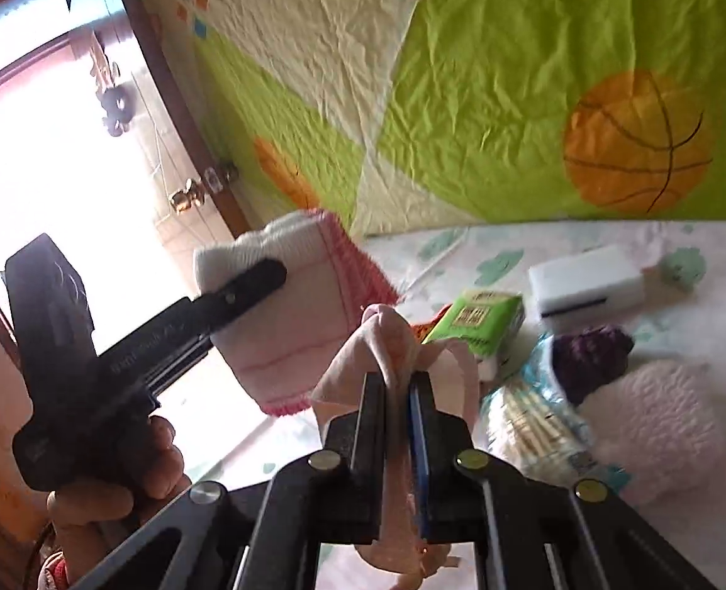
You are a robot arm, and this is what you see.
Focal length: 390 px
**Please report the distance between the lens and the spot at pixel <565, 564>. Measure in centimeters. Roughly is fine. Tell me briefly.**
The spot at pixel <565, 564> sits 5 cm from the camera.

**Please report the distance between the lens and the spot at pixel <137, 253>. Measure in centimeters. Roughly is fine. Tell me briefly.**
The spot at pixel <137, 253> sits 127 cm from the camera.

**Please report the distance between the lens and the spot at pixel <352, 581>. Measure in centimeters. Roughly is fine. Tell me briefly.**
The spot at pixel <352, 581> sits 17 cm from the camera.

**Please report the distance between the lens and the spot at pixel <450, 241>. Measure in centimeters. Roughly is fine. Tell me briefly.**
The spot at pixel <450, 241> sits 48 cm from the camera.

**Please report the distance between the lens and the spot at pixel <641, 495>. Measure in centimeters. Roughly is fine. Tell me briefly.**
The spot at pixel <641, 495> sits 12 cm from the camera.

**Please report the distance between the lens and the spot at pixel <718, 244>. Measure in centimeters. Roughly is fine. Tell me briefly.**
The spot at pixel <718, 244> sits 23 cm from the camera.

